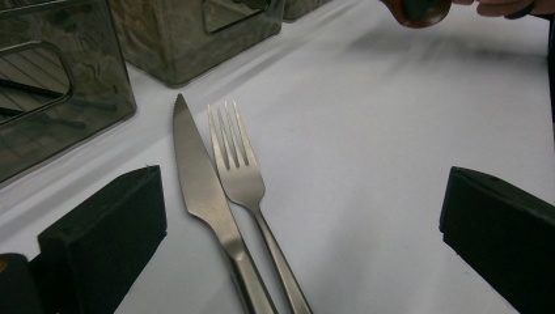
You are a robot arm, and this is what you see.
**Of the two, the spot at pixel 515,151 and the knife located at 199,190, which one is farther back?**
That's the spot at pixel 515,151.

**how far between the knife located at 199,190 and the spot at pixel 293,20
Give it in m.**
Looks like 0.252 m.

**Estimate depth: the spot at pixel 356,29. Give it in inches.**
12.9 in, roughly.

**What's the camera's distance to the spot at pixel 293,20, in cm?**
About 32.5 cm from the camera.

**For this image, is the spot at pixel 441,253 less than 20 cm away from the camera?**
yes

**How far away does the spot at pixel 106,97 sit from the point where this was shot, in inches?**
Around 6.8 in.

